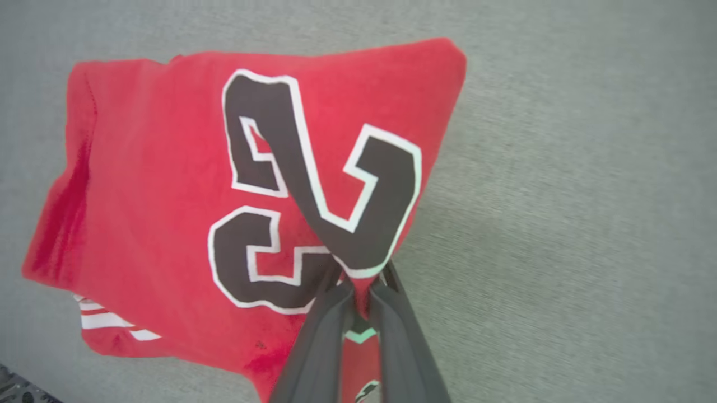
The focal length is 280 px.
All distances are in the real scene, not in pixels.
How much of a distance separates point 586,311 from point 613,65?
173 mm

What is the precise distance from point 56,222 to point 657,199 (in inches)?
14.87

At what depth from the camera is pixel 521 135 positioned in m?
0.178

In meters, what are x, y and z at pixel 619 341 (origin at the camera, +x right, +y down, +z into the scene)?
(0.157, 0.084, 0.158)

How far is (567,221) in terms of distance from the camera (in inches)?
6.64

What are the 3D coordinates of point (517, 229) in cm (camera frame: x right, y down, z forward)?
(9.9, 1.8, 16.8)

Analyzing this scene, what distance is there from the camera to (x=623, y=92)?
0.185m

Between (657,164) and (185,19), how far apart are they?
13.85 inches

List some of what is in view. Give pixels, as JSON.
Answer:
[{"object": "shirt", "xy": [157, 185]}]

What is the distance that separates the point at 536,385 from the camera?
0.158 meters

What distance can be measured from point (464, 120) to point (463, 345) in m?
0.140

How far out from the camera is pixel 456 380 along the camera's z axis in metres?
0.161

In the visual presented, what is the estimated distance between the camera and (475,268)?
166 millimetres

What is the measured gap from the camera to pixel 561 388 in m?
0.157

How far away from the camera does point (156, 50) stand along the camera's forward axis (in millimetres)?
200
